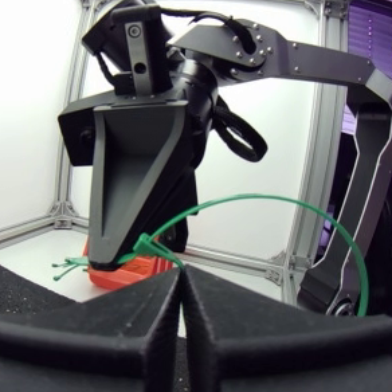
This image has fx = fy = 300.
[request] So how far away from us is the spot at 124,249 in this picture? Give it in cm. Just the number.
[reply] 10.9
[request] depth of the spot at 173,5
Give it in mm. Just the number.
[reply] 758
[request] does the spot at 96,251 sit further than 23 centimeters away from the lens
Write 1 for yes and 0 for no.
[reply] 0
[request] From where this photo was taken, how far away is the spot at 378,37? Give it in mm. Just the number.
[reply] 2026
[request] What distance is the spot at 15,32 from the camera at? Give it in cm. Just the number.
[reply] 58.5
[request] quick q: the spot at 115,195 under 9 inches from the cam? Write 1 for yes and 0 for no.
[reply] 1
